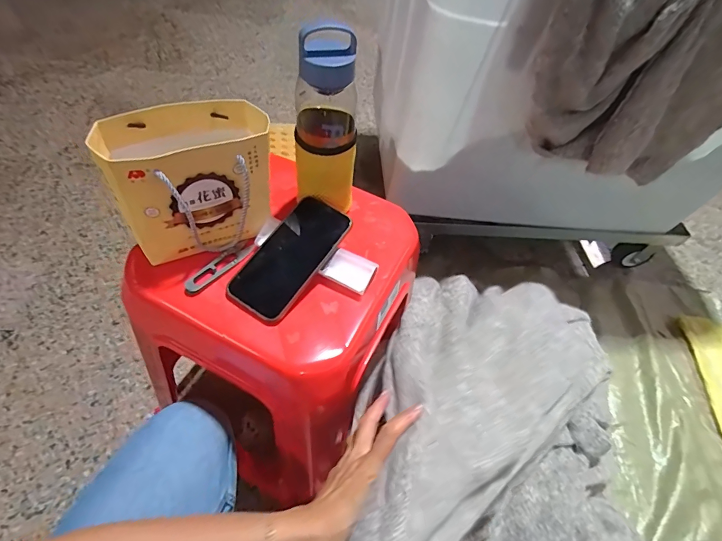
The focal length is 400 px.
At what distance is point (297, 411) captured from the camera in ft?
1.663

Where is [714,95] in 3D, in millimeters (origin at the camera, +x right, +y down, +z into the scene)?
(569, -282, 642)

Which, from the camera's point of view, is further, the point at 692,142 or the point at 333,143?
the point at 692,142

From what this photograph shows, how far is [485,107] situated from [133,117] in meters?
0.596

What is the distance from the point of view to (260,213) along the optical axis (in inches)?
19.27

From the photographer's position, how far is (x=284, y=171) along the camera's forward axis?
2.018 ft

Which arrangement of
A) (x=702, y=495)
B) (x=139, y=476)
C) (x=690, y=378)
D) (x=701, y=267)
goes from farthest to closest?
1. (x=701, y=267)
2. (x=690, y=378)
3. (x=702, y=495)
4. (x=139, y=476)

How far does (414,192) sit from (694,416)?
0.838 m

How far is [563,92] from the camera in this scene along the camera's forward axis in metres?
0.657

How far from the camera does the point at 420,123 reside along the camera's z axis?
800 mm

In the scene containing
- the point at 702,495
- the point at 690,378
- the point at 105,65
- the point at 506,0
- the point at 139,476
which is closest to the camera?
the point at 139,476

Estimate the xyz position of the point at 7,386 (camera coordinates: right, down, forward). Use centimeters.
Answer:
(-70.8, 23.2, 79.8)

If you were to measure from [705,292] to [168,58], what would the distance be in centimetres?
200.4

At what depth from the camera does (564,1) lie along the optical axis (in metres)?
0.559

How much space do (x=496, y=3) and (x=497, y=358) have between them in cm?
52.2

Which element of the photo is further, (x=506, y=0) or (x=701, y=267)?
(x=701, y=267)

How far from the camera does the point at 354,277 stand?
0.477 m

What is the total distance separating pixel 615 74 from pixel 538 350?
42.2 centimetres

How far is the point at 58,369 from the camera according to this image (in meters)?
0.833

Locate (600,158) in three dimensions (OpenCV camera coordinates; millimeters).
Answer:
(398, -187, 665)

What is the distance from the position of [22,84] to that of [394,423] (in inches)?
63.53

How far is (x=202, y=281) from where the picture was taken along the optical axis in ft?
1.509

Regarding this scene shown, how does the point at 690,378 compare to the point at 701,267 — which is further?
the point at 701,267
